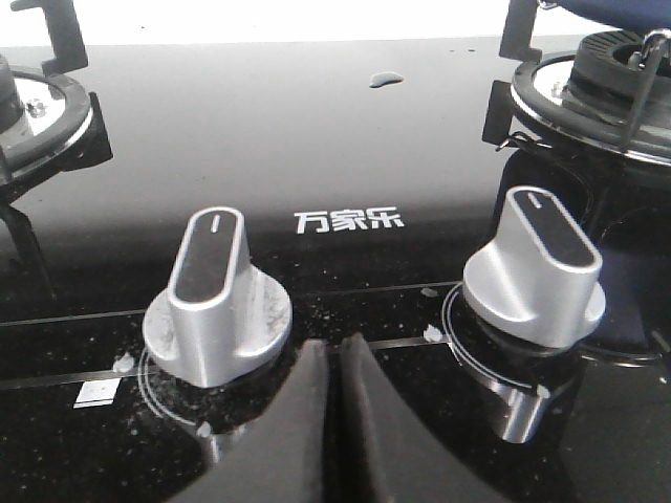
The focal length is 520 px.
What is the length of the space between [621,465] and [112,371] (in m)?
0.148

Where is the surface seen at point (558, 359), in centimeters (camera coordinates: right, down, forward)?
(7.0, 4.1, 16.3)

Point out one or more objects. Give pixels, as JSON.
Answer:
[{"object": "water drop", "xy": [385, 79]}]

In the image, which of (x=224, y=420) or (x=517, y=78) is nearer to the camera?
(x=224, y=420)

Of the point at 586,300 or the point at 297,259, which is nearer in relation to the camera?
the point at 586,300

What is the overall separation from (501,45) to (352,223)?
23.5 centimetres

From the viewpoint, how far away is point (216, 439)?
0.463 feet

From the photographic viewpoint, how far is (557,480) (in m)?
0.134

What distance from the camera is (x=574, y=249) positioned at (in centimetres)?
14.5

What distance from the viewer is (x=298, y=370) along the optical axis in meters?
0.096

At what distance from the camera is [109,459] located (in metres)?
0.139

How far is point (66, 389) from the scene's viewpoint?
158 millimetres

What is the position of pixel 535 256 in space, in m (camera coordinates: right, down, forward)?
(0.057, 0.007, 0.148)

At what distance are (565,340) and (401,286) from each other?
0.061m

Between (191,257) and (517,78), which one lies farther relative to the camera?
(517,78)

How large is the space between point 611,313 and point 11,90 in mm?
314

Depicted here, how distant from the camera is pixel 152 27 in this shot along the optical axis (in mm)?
520

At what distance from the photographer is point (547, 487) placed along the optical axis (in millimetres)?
132
